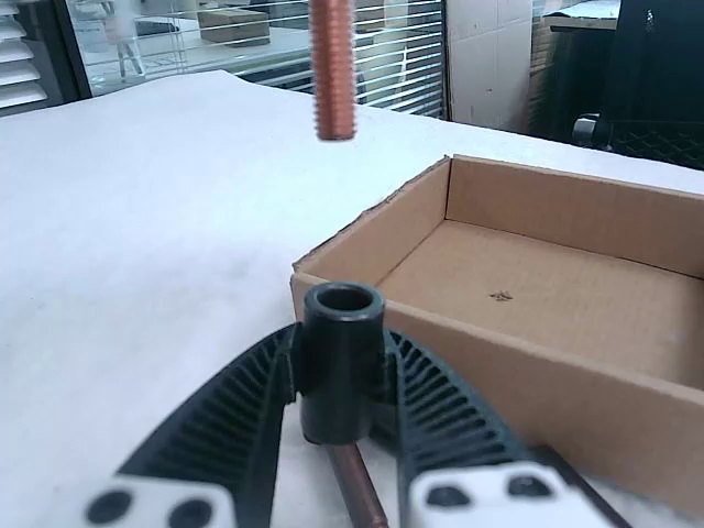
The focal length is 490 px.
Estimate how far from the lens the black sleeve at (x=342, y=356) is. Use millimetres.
119 mm

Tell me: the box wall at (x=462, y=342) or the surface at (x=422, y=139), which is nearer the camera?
the box wall at (x=462, y=342)

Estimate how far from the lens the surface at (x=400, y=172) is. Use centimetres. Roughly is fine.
36 cm

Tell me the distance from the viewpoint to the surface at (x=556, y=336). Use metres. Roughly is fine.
0.21 m

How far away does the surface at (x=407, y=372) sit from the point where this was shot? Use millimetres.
109 mm

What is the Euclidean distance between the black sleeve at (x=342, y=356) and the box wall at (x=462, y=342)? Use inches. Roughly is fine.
2 in

